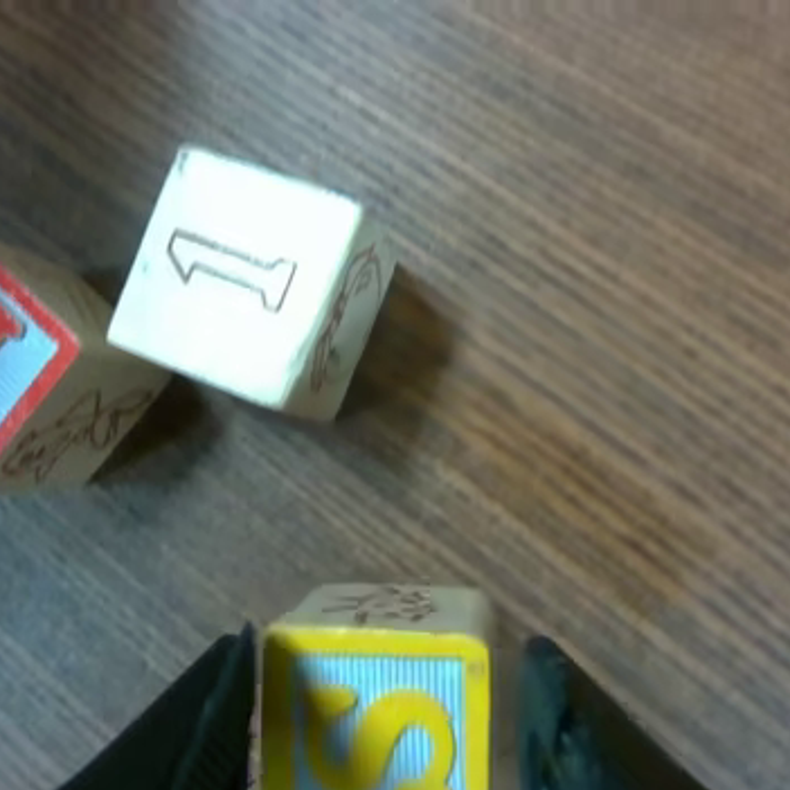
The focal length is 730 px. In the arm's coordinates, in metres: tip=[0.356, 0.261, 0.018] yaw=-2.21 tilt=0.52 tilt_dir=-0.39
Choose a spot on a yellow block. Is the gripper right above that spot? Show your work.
Yellow block: at (376, 685)
Going straight down, the gripper lands at: (385, 671)
Offset right in the picture: about 0.001 m
Offset up in the picture: about 0.002 m
Picture right, in the arm's axes = (cos(yaw), sin(yaw)) = (cos(-2.21), sin(-2.21)) = (-0.597, -0.803)
Picture up, in the arm's axes = (-sin(yaw), cos(yaw)) = (0.803, -0.597)
Move = offset right * picture right + offset up * picture up = 0.001 * (-0.597, -0.803) + 0.002 * (0.803, -0.597) = (0.001, -0.002) m
Target = tip + move = (0.356, 0.261) + (0.001, -0.002) = (0.357, 0.259) m
Distance to move = sqrt(0.001^2 + (-0.002)^2) = 0.002 m
Lined up (within 0.02 m)? 0.002 < 0.02, so yes
